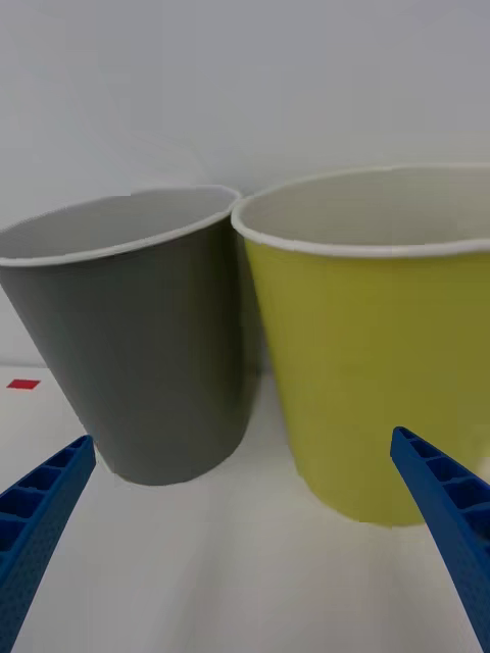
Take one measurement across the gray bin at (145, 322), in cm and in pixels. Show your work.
Real size ≈ 27.9 cm
Edge pixels: (115, 198), (141, 483)
Size in the image = √((141 - 115)² + (483 - 198)²) = 286 px
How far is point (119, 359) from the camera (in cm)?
28.2
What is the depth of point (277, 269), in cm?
21.8
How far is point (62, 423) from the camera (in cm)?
46.3
